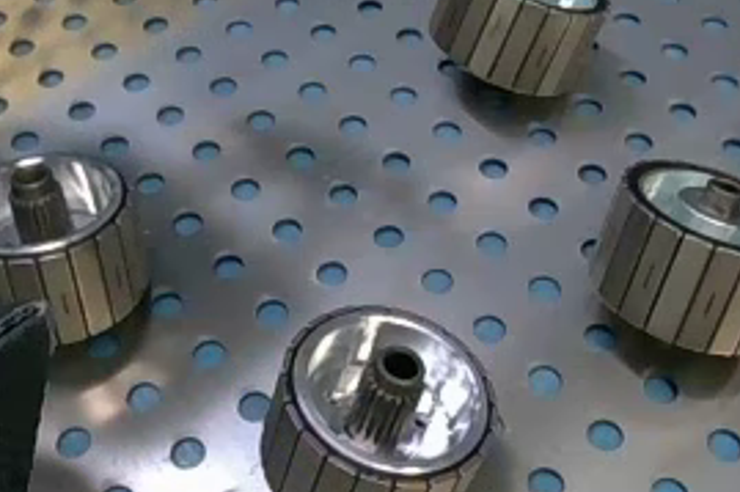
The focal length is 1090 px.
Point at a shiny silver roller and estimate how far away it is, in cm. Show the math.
Location: (700, 259)
Edge pixels: (667, 343), (732, 176)
Size in the image = sqrt((732 - 667)^2 + (343 - 176)^2) = 179 px
Actual size ≈ 3.3 cm
Distance = focal length * actual size / size in the image = 1090 * 3.3 / 179 = 20.1 cm
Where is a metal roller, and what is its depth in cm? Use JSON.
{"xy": [518, 17], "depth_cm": 23.4}
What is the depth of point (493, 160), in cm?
24.4
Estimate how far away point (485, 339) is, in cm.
21.2
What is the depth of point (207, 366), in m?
0.210
